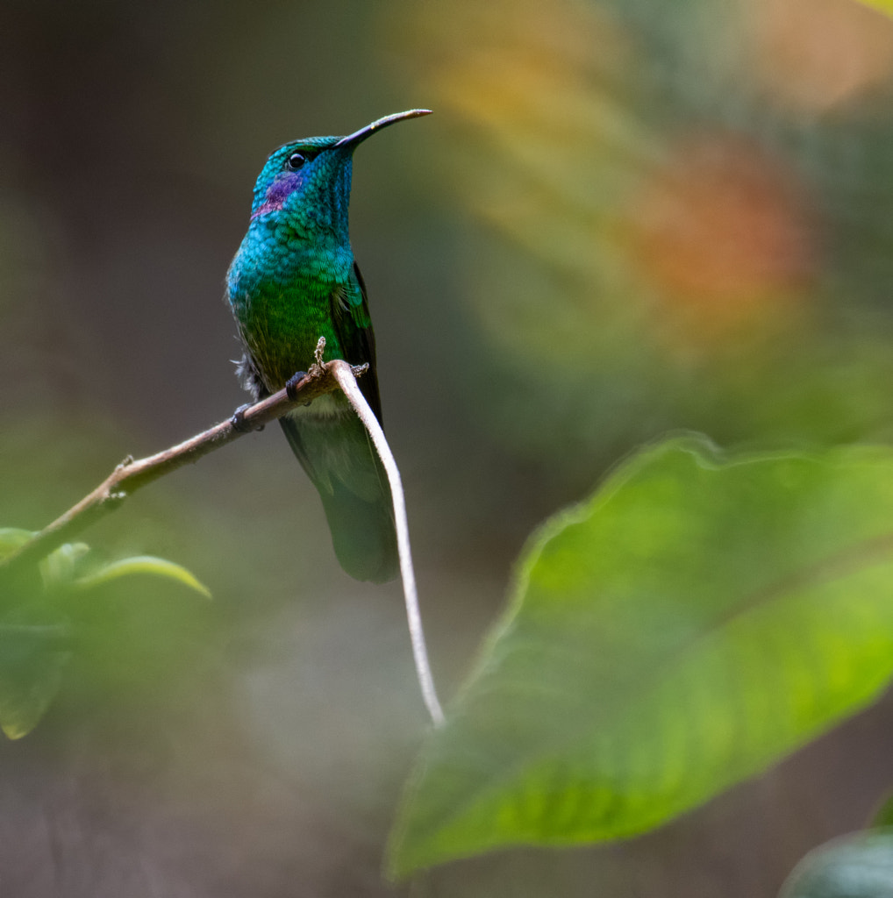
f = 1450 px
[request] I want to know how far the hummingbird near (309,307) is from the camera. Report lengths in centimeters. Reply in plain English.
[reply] Approximately 29.2 centimetres.
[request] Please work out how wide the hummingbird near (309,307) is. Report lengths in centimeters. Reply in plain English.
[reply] Around 2.5 centimetres, I'd say.
